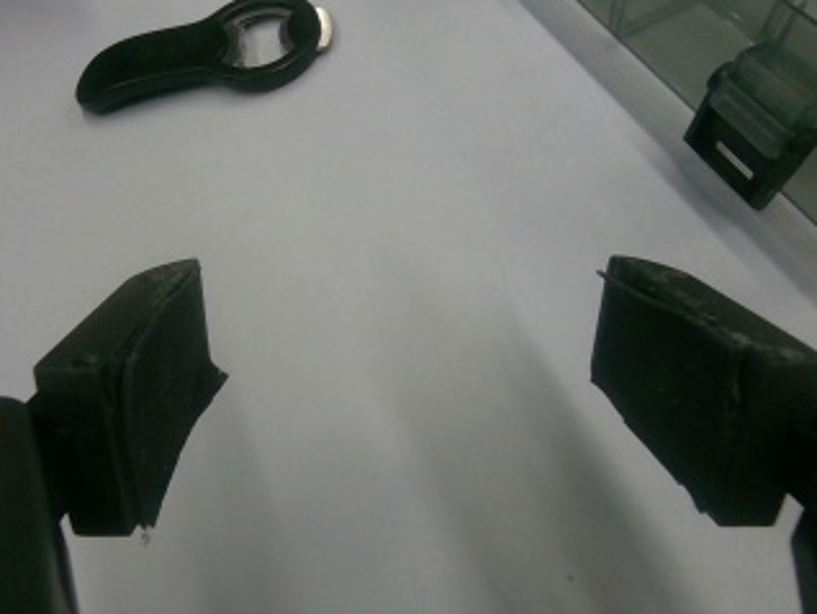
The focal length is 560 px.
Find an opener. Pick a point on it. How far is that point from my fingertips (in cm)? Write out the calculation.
Where the fingertips would meet: at (405, 337), depth ≈ 11.2 cm
Opener: at (196, 50), depth ≈ 20.0 cm
Forward = object depth − fingertip depth = 20.0 − 11.2 = 8.8 cm
Right of the fingertips ≈ -6.8 cm
Down from the fingertips ≈ -9.8 cm
Distance = √(forward² + right² + down²) = √(8.8² + (-6.8)² + (-9.8)²) = 14.8 cm
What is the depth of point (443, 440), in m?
0.132
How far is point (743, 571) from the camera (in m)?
0.109
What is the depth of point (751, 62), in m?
0.121
